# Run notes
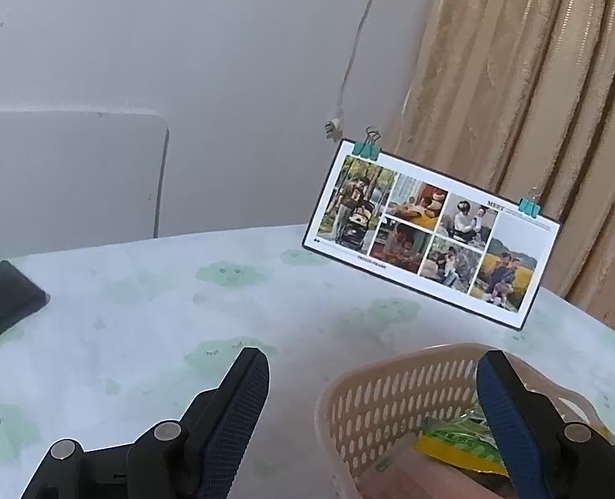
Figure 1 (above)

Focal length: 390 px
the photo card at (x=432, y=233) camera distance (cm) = 43
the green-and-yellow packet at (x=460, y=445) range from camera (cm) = 16
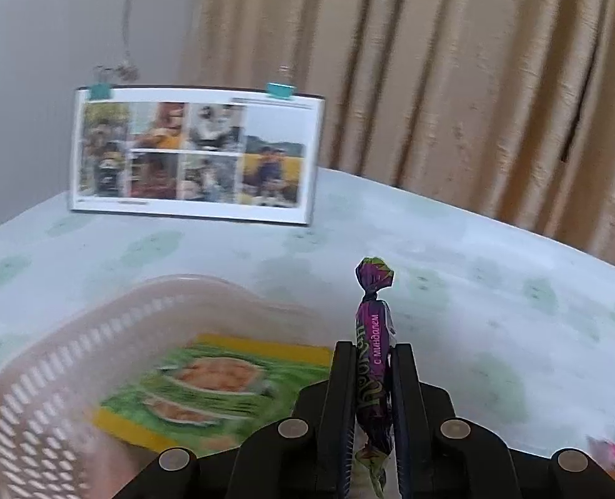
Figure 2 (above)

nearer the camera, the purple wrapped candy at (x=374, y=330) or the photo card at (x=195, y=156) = purple wrapped candy
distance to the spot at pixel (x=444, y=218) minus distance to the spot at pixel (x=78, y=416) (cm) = 28
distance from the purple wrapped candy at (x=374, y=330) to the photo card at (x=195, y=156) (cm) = 34
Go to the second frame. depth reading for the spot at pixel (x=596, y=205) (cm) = 67
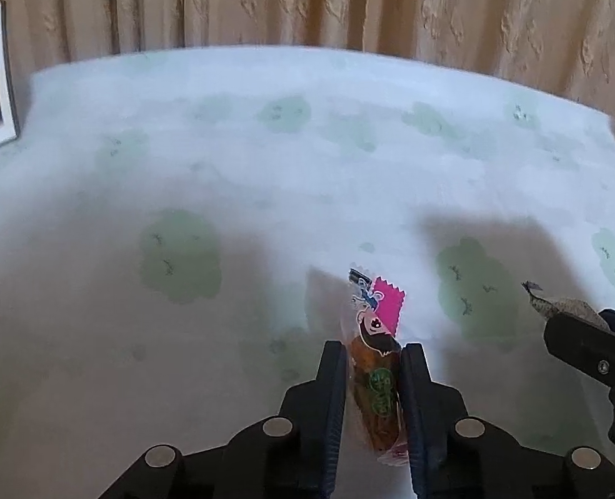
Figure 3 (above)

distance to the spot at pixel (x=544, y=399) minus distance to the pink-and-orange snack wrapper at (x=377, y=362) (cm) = 2
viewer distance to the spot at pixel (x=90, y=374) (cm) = 14
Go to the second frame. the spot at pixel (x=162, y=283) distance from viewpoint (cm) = 21
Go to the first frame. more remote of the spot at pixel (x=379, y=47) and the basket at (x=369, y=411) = spot at pixel (x=379, y=47)
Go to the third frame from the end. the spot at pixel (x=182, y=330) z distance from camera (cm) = 28
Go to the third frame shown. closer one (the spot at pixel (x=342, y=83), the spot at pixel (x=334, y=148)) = spot at pixel (x=334, y=148)
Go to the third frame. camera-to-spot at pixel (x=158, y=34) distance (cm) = 67
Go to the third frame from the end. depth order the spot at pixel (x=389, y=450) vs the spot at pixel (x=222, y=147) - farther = spot at pixel (x=222, y=147)
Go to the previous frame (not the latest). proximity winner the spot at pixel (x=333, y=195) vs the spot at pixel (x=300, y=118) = spot at pixel (x=300, y=118)
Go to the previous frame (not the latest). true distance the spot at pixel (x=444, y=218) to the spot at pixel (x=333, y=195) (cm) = 14
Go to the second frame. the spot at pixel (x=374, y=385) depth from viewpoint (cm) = 10
